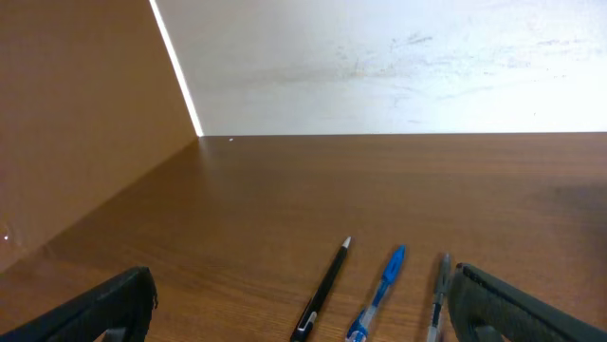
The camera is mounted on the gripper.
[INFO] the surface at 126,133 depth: 24 in
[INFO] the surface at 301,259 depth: 14 in
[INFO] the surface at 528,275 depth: 11 in
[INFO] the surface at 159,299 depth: 13 in
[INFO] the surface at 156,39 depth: 26 in
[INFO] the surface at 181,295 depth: 13 in
